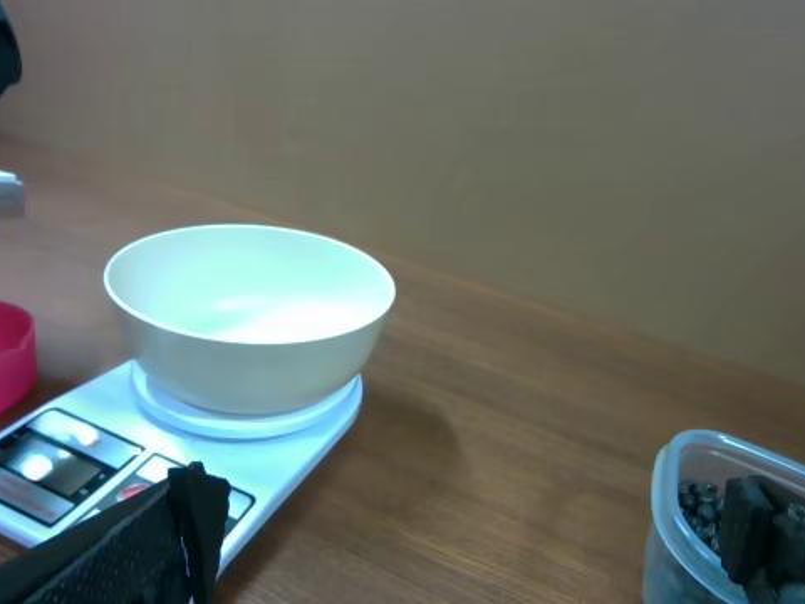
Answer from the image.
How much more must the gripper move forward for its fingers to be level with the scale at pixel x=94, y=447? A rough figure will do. About 16 cm
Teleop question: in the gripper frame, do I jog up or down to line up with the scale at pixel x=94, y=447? Down
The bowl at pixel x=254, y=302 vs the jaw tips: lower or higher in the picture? Higher
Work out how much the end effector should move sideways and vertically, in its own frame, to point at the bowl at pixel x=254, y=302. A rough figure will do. Left by 17 cm / down by 10 cm
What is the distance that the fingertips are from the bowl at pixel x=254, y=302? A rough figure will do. About 35 cm
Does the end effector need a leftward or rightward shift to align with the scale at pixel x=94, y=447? Left
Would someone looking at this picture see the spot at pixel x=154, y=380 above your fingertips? Yes
